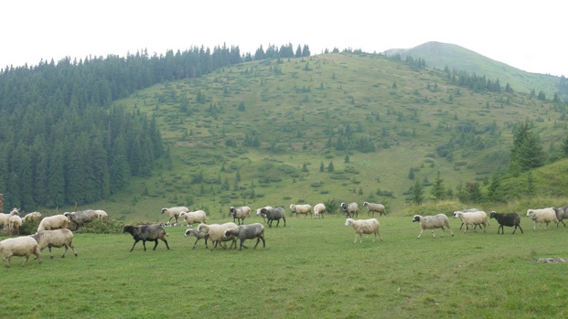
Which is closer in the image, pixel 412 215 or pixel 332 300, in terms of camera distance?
pixel 332 300

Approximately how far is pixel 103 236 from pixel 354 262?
73.3 feet

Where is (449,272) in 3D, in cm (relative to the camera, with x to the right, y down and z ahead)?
(750, 514, 1969)

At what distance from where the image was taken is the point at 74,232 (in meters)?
37.6

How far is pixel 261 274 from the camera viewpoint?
20.1 meters

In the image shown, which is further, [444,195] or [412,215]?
[444,195]

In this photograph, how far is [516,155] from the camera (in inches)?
2739

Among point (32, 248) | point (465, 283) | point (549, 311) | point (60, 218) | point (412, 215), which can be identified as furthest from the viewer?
point (412, 215)

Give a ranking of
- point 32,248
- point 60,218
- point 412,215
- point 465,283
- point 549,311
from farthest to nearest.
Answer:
point 412,215 > point 60,218 > point 32,248 > point 465,283 > point 549,311

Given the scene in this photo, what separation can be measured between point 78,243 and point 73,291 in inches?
602

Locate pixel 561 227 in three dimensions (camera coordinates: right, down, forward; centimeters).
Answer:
(2103, 514, 3293)

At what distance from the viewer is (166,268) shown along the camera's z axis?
2150 centimetres

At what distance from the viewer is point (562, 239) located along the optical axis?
2697 cm

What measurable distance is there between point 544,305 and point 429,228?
16.0 metres

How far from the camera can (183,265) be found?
72.8ft

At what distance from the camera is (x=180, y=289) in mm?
17760

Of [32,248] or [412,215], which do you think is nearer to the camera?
[32,248]

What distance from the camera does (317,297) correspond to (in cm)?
1685

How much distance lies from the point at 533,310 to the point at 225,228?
1793cm

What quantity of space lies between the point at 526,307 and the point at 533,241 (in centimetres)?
1348

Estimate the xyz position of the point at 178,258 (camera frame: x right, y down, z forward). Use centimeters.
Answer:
(-587, 552, 2431)

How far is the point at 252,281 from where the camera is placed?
1897 cm

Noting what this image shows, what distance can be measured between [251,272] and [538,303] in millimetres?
11647
